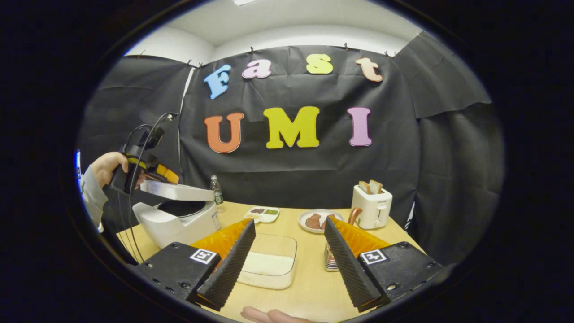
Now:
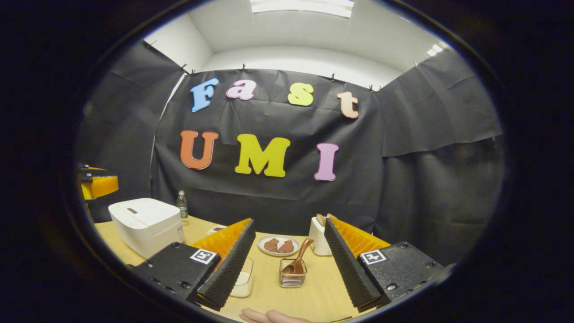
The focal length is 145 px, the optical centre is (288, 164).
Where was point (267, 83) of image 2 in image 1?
[281, 59]
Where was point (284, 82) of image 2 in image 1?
[299, 55]
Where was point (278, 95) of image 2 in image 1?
[296, 68]
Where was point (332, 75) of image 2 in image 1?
[345, 44]
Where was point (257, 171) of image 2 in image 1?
[290, 144]
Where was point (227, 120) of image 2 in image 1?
[250, 99]
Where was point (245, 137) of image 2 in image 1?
[272, 110]
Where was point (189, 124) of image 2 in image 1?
[210, 111]
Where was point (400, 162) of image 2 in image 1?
[433, 123]
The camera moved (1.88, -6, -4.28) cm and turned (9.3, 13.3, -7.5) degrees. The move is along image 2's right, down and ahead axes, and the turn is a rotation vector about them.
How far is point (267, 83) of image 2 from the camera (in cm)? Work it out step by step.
Same point in image 1: (281, 59)
Lens distortion: too large to triangulate
Depth ≈ 102.4 cm
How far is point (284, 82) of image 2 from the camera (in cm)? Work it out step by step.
Same point in image 1: (299, 55)
Lens distortion: too large to triangulate
Depth ≈ 105.4 cm
